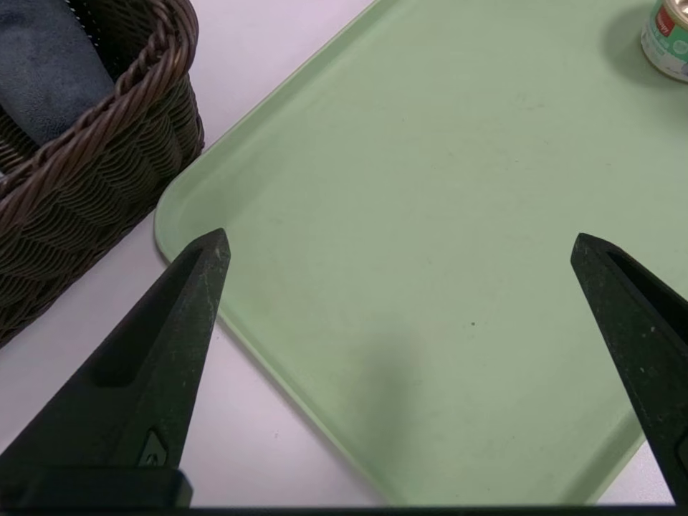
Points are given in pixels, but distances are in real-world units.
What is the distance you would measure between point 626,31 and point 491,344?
0.691 feet

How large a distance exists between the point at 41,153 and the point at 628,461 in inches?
11.14

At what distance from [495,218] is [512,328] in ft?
0.197

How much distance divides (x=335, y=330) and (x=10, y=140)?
0.253 meters

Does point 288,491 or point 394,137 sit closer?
point 288,491

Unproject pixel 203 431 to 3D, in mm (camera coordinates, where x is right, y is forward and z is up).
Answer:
(-73, 241, -90)

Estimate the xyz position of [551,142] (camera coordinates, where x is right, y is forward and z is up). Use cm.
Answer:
(11.8, 25.6, 6.5)

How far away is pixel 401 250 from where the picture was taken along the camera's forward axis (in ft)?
0.826

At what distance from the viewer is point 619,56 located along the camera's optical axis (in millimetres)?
266

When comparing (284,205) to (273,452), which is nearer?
(273,452)

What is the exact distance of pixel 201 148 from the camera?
11.58 inches

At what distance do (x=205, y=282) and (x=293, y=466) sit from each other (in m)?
0.155

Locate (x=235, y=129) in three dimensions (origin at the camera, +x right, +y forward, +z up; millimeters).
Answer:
(-66, 287, 79)

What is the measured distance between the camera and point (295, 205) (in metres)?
0.273

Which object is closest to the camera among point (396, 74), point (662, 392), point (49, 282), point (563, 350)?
point (662, 392)

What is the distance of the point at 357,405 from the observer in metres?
0.229

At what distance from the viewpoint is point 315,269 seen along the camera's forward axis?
0.845 ft

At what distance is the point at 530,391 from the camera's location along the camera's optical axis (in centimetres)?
21.6

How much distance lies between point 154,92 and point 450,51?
18.6cm

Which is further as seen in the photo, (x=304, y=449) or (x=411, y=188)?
(x=411, y=188)

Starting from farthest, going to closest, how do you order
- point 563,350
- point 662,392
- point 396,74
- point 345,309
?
point 396,74 → point 345,309 → point 563,350 → point 662,392

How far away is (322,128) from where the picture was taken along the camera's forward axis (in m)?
0.288

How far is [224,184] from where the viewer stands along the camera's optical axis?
0.943 ft
